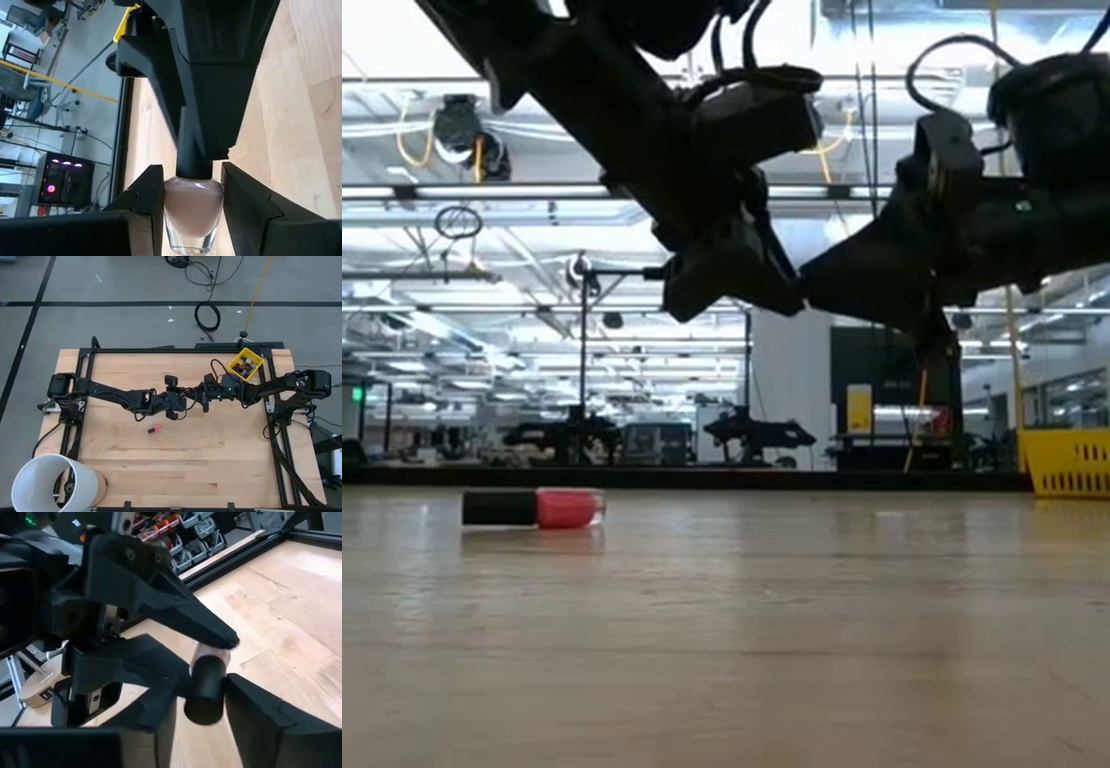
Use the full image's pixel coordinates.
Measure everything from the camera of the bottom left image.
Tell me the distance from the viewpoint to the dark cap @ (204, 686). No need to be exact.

9 centimeters

